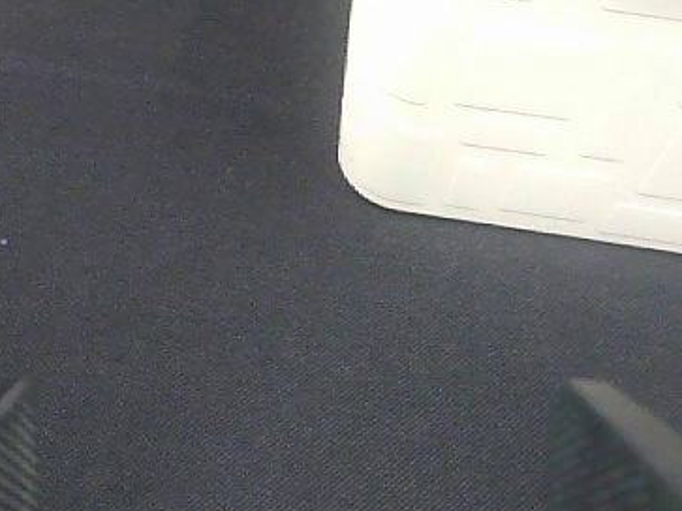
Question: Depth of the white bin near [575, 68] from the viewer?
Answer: 0.350 m.

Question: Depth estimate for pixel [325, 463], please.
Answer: 0.375 m.

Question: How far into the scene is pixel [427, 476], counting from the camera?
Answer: 0.377 m.

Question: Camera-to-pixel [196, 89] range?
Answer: 0.487 m.

